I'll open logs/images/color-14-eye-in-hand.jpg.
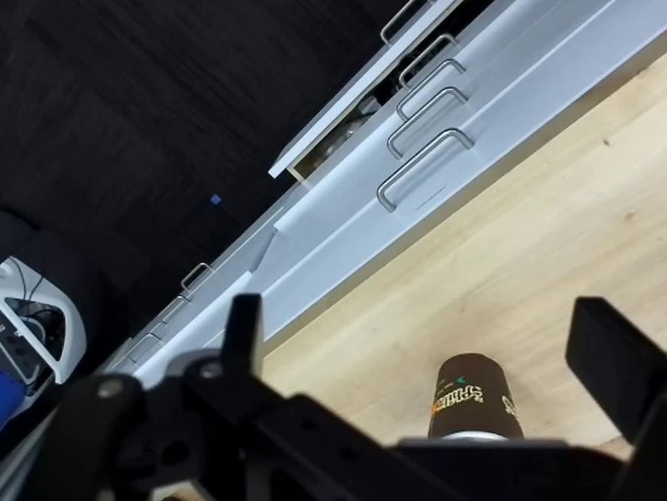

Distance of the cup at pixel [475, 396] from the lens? 46.8 cm.
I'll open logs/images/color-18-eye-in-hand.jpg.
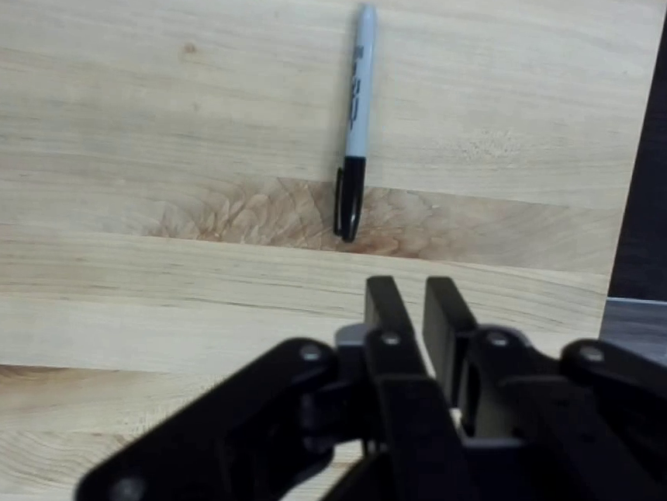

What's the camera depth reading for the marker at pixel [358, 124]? 33.2 cm.
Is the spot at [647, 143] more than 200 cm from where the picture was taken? No.
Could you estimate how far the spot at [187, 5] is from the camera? 31.4 cm.
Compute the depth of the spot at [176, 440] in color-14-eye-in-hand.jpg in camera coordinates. 11.0 cm.
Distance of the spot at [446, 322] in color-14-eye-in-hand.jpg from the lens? 51.2 cm.
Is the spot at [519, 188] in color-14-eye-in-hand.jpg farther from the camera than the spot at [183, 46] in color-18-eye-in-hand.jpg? Yes.
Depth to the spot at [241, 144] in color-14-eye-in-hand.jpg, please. 138.9 cm.
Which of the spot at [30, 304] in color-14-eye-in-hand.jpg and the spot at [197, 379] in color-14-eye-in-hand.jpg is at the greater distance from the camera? The spot at [30, 304] in color-14-eye-in-hand.jpg.
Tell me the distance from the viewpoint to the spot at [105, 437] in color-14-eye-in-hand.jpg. 9.2 cm.
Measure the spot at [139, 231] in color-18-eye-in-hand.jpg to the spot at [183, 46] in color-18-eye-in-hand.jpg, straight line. 10.8 cm.
